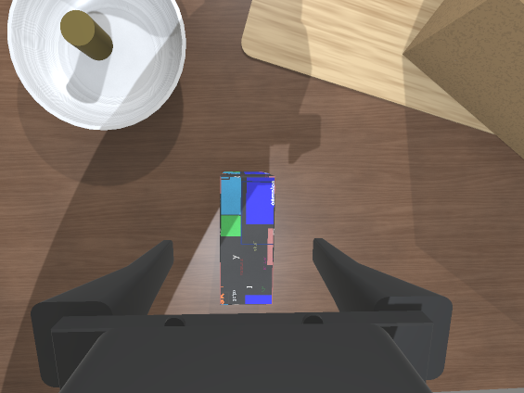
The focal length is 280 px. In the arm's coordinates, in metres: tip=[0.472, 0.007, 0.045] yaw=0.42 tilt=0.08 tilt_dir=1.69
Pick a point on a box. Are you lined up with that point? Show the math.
Box: pixel (247, 237)
Where the gripper would land: (241, 227)
Gap right in the picture ≈ 0.004 m
Gap up in the picture ≈ -0.006 m
Picture right, in the arm's axes = (cos(yaw), sin(yaw)) = (cos(0.42), sin(0.42)) = (0.913, 0.408)
Picture up, in the arm's axes = (-sin(yaw), cos(yaw)) = (-0.408, 0.913)
Move = gap right · picture right + gap up · picture up = 0.004 · (0.913, 0.408) + (-0.006) · (-0.408, 0.913) = (0.006, -0.004) m
Target = tip + move = (0.472, 0.007) + (0.006, -0.004) = (0.478, 0.003) m
Distance to move = √(0.006² + (-0.004)²) = 0.007 m
Lined up (within 0.02 m)? 0.007 < 0.02, so yes
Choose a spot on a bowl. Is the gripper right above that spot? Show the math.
Bowl: pixel (132, 32)
Where the gripper would land: (241, 227)
Gap right in the picture ≈ -0.091 m
Gap up in the picture ≈ 0.154 m
Picture right, in the arm's axes = (cos(yaw), sin(yaw)) = (cos(0.42), sin(0.42)) = (0.913, 0.408)
Picture up, in the arm's axes = (-sin(yaw), cos(yaw)) = (-0.408, 0.913)
Move = gap right · picture right + gap up · picture up = -0.091 · (0.913, 0.408) + 0.154 · (-0.408, 0.913) = (-0.146, 0.103) m
Target = tip + move = (0.472, 0.007) + (-0.146, 0.103) = (0.326, 0.110) m
Distance to move = √((-0.146)² + 0.103²) = 0.179 m
Lined up (within 0.02 m)? 0.179 ≥ 0.02, so no
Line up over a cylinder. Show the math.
Cylinder: pixel (86, 35)
Where the gripper would land: (241, 227)
Gap right in the picture ≈ -0.114 m
Gap up in the picture ≈ 0.140 m
Picture right, in the arm's axes = (cos(yaw), sin(yaw)) = (cos(0.42), sin(0.42)) = (0.913, 0.408)
Picture up, in the arm's axes = (-sin(yaw), cos(yaw)) = (-0.408, 0.913)
Move = gap right · picture right + gap up · picture up = -0.114 · (0.913, 0.408) + 0.140 · (-0.408, 0.913) = (-0.161, 0.081) m
Target = tip + move = (0.472, 0.007) + (-0.161, 0.081) = (0.311, 0.088) m
Distance to move = √((-0.161)² + 0.081²) = 0.180 m
Lined up before the move (within 0.02 m)? 0.180 ≥ 0.02, so no
